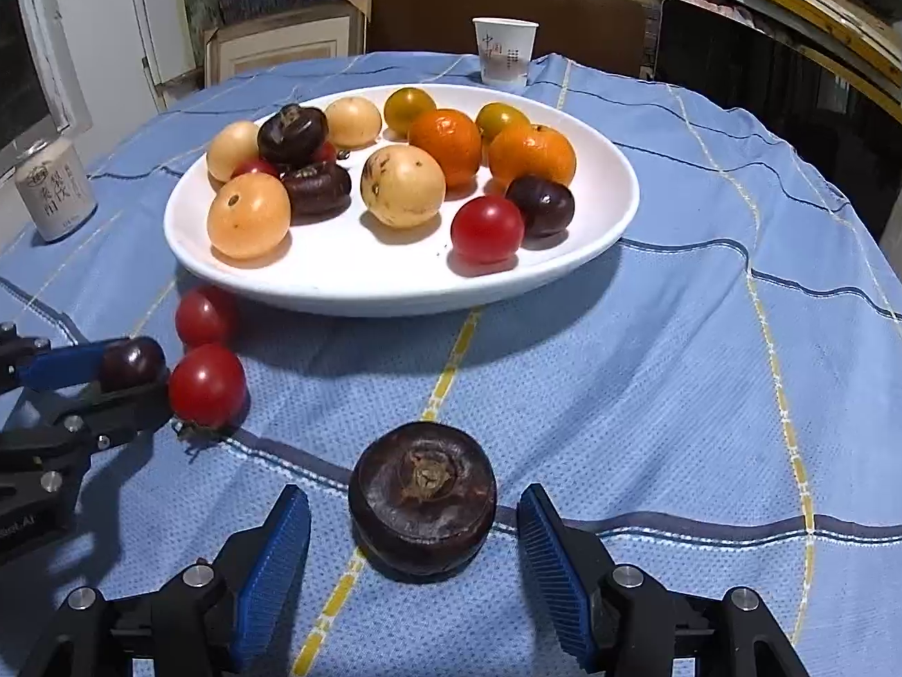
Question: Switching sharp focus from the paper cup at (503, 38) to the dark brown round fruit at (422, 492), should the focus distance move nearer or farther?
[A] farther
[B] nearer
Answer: B

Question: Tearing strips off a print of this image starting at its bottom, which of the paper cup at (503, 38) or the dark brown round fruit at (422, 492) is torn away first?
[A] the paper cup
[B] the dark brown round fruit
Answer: B

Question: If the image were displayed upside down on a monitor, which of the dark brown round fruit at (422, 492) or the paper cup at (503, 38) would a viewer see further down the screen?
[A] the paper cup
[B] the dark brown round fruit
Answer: A

